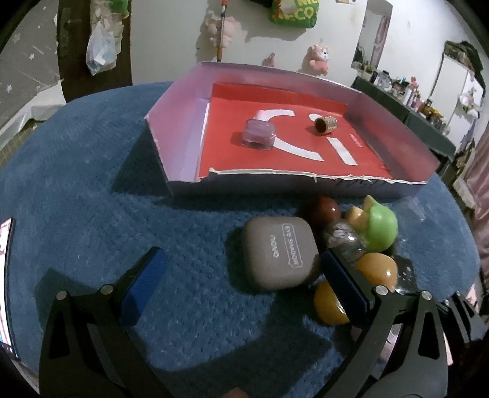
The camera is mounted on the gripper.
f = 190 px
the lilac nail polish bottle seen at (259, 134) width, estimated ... 3 cm
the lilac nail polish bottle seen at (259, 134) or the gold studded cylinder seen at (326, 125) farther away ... The gold studded cylinder
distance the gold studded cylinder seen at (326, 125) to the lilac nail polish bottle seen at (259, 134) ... 12 cm
